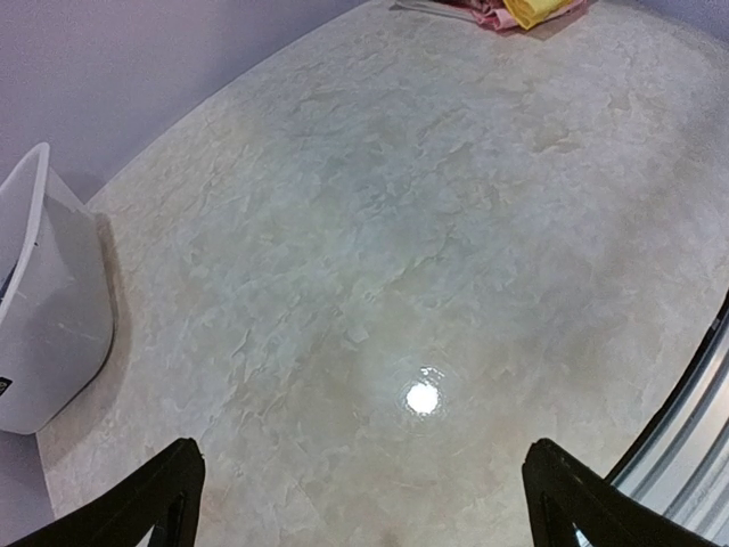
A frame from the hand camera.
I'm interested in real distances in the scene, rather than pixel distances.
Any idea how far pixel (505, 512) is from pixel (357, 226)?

~10.1 inches

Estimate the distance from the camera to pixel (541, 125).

Around 13.7 inches.

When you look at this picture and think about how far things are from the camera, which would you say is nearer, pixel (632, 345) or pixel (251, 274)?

Pixel (632, 345) is in front.

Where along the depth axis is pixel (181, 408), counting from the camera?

I'd say 11.7 inches.

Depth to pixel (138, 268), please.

Somewhere near 16.0 inches.

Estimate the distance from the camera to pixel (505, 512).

About 7.8 inches.

